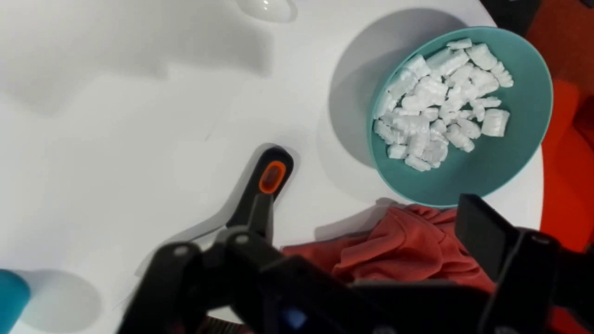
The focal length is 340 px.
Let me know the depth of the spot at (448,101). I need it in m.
Close to 0.366 m.
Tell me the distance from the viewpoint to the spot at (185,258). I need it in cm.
10.4 cm or so.
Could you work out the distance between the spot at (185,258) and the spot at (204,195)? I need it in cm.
It's about 28.5 cm.
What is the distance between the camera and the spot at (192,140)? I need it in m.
Close to 0.354 m.
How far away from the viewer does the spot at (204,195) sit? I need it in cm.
Maybe 38.0 cm.
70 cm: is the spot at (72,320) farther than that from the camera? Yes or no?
no
